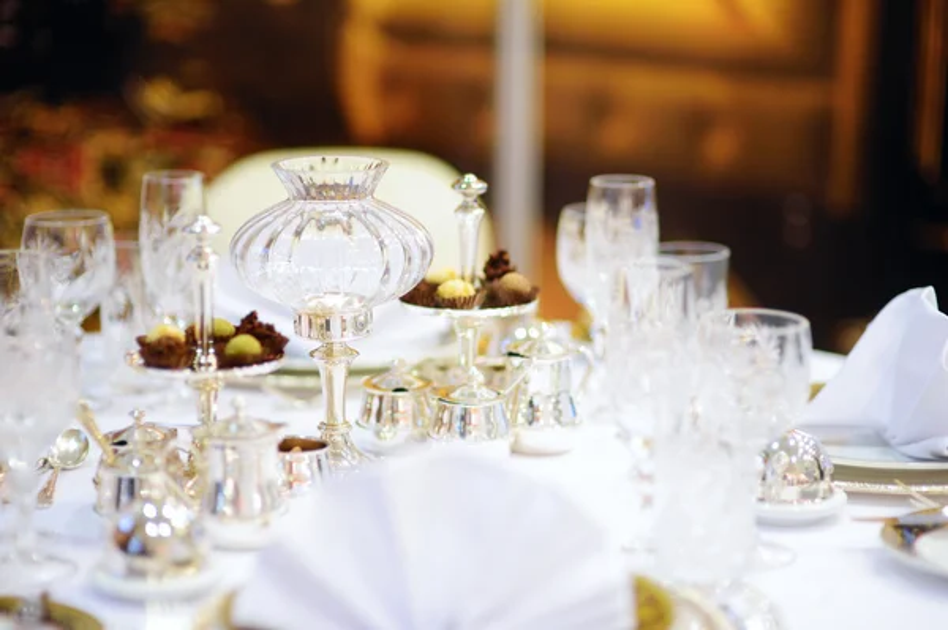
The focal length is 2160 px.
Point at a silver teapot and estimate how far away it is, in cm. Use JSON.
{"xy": [240, 479], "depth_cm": 172.9}
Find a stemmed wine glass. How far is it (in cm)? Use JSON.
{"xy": [752, 387], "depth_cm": 168.2}
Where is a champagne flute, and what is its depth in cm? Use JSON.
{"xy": [616, 236], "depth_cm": 225.1}
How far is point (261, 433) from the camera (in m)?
1.741
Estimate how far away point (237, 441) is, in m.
1.727
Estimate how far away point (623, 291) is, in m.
1.809
